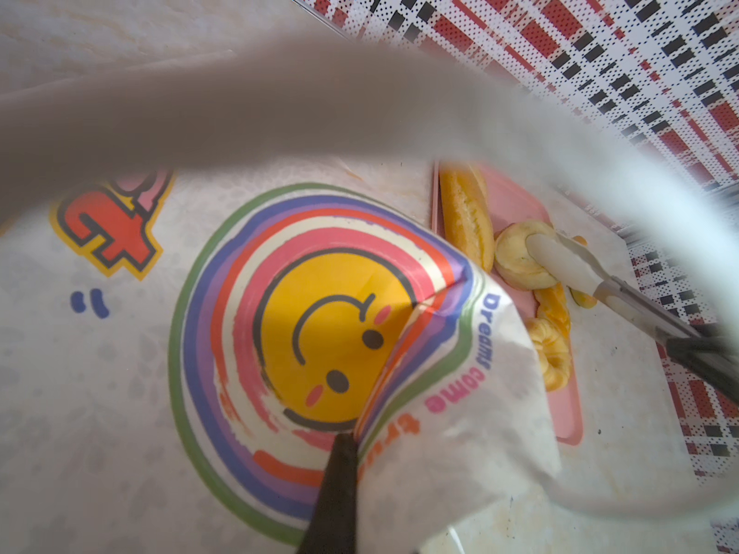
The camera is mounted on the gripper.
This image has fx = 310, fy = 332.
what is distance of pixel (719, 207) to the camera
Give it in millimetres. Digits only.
725

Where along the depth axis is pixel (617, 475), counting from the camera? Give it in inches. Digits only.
18.2

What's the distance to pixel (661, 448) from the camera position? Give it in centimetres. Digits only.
55.3

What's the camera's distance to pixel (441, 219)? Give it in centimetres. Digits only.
42.8

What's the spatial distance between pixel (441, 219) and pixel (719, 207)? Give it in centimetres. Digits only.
74.5

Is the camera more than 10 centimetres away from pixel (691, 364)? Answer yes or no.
yes

